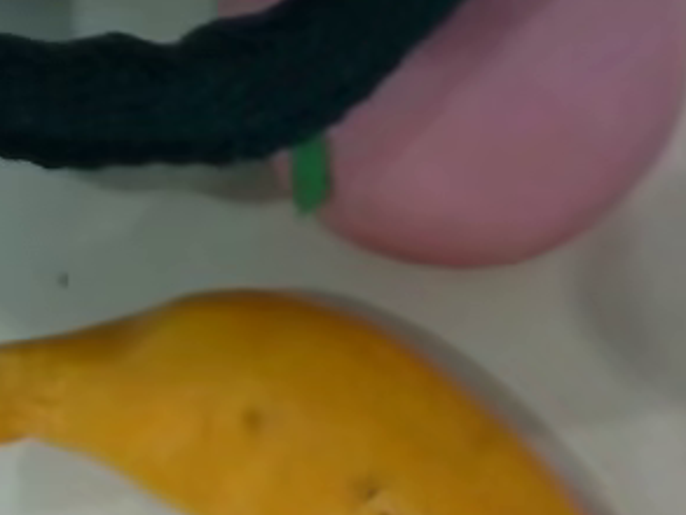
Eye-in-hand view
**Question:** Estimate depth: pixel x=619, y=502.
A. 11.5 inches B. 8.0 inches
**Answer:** B. 8.0 inches

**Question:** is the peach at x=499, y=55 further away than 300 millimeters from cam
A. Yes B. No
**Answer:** B. No

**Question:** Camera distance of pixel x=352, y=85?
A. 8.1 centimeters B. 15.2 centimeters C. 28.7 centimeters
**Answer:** B. 15.2 centimeters

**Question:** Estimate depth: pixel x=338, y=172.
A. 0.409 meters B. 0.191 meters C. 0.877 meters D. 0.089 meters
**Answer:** B. 0.191 meters

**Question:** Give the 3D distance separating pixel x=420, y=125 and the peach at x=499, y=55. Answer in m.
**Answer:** 0.013 meters.

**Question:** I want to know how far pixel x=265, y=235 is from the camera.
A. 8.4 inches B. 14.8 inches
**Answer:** A. 8.4 inches

